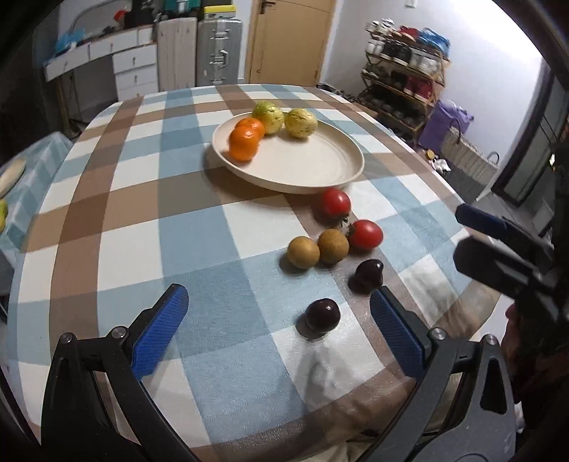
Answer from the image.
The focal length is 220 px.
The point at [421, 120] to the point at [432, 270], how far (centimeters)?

The distance is about 181.3 centimeters.

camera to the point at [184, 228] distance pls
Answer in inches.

Looks like 8.5 inches.

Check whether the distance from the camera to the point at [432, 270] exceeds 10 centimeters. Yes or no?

yes

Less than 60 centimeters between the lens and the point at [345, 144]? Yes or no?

yes

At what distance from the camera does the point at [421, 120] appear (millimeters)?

Somewhere near 1410 millimeters.

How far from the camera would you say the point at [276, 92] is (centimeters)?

About 57.5 centimeters from the camera.

